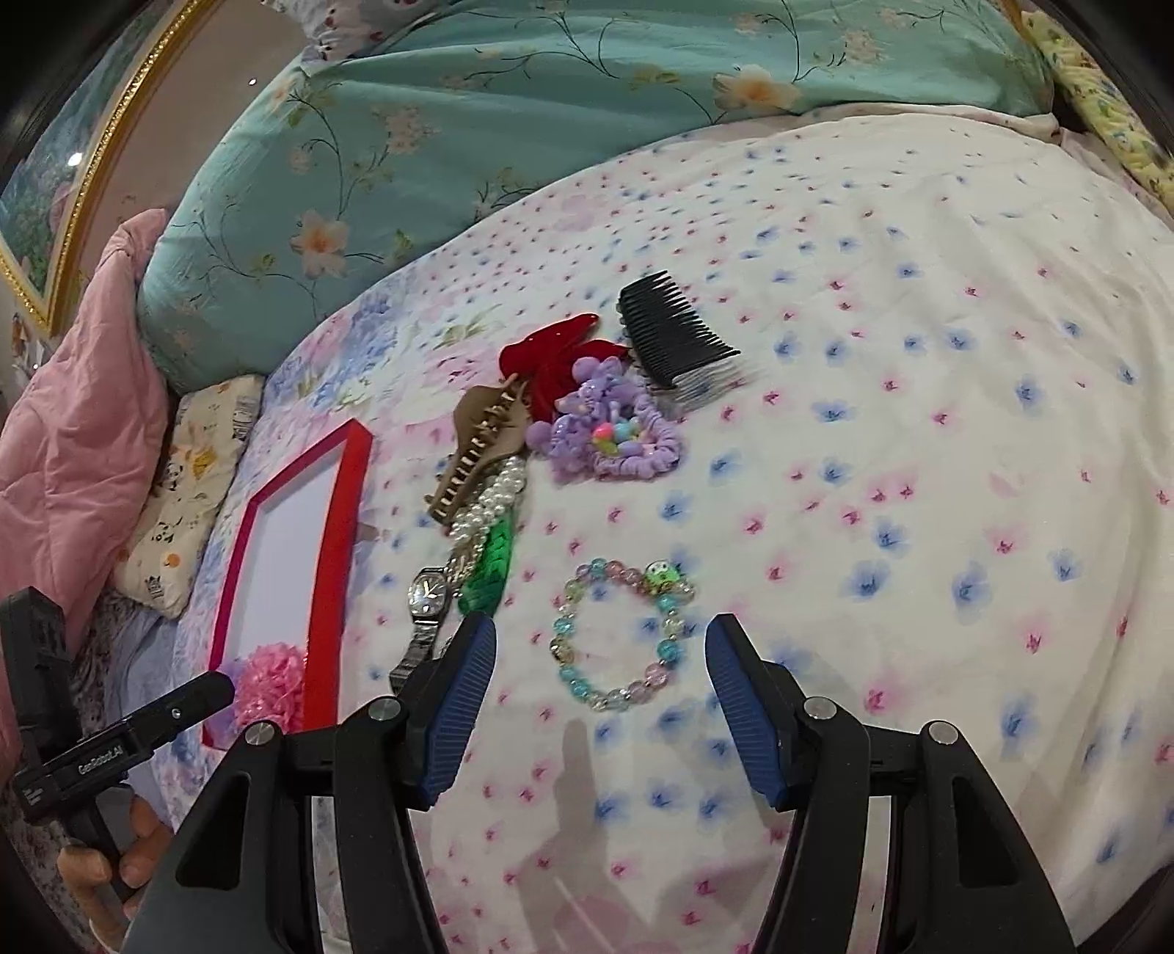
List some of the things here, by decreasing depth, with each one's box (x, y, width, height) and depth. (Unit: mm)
red box: [203, 419, 170, 330]; 382 mm
red velvet bow: [499, 313, 129, 109]; 305 mm
silver wristwatch: [389, 567, 63, 126]; 261 mm
brown claw clip: [425, 376, 105, 150]; 260 mm
pearl bracelet: [449, 456, 77, 92]; 242 mm
pink scrunchie: [234, 643, 71, 92]; 230 mm
purple scrunchie: [526, 357, 155, 124]; 222 mm
black hair comb: [618, 271, 126, 141]; 217 mm
beaded bracelet: [550, 558, 146, 154]; 171 mm

